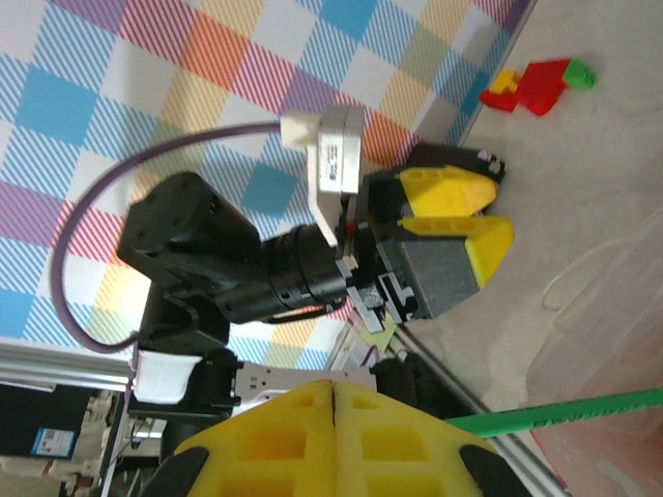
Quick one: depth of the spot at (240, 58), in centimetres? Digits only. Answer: 65.4
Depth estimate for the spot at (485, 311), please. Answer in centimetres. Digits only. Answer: 63.4
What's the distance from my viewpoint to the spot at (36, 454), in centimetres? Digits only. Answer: 77.7
